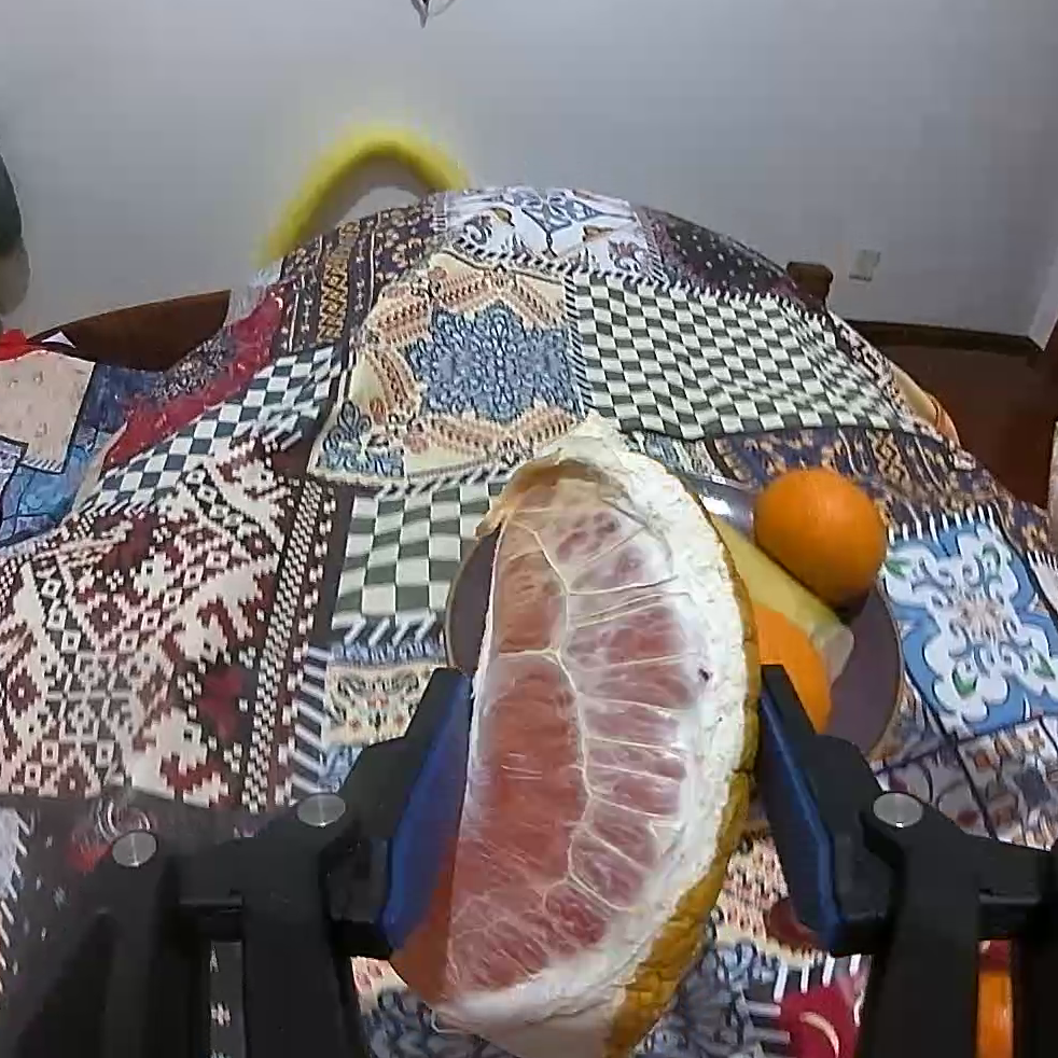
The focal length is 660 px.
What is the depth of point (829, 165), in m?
1.43
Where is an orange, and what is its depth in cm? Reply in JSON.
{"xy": [817, 523], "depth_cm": 26.5}
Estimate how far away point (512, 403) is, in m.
0.41
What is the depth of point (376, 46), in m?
1.00
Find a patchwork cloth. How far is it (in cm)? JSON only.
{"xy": [200, 644], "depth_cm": 21.9}
